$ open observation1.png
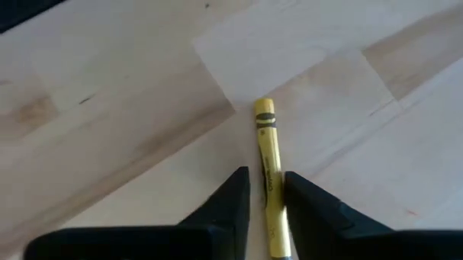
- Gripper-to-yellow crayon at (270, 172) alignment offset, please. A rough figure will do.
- 0.00 m to the left, 0.01 m up.
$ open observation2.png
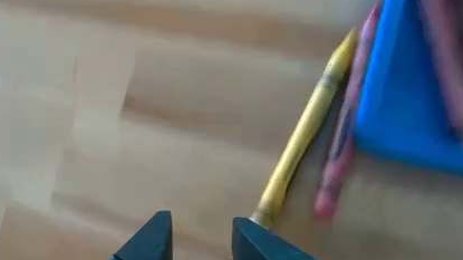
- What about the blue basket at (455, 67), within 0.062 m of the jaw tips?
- No.
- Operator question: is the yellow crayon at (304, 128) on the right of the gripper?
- Yes.
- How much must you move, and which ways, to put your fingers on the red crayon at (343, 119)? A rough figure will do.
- 0.06 m to the right, 0.02 m up, 0.05 m forward.
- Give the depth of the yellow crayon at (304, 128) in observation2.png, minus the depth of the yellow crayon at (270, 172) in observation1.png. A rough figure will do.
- 0.05 m.
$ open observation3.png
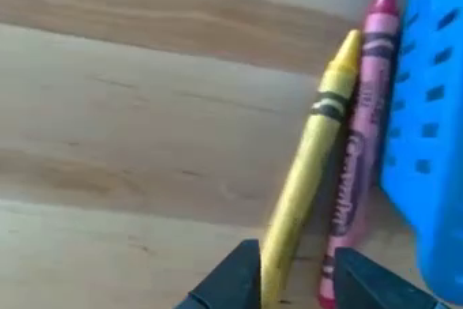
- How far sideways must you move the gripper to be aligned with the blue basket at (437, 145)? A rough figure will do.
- 0.02 m to the right.
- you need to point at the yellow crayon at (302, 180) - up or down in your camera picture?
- Up.
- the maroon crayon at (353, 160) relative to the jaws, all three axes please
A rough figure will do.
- 0.01 m to the right, 0.02 m up, 0.02 m forward.
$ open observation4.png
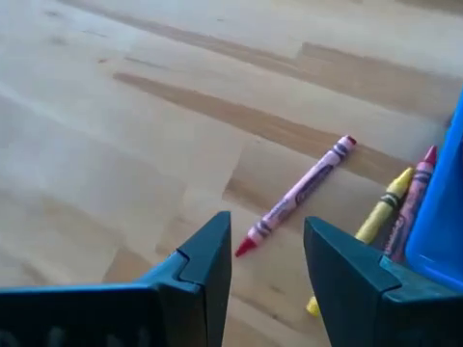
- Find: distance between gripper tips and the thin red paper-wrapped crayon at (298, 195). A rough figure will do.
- 0.07 m.
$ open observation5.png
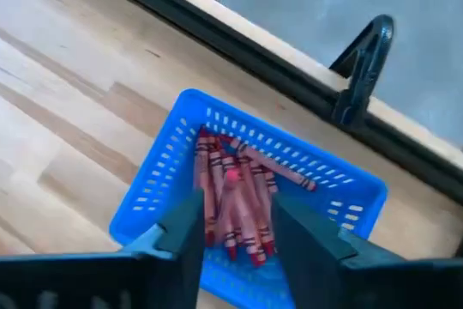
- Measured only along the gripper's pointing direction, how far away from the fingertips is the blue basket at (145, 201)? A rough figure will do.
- 0.08 m.
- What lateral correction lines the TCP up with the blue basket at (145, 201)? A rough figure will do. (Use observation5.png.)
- 0.06 m to the left.
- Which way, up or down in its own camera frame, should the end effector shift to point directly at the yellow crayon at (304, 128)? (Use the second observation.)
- Up.
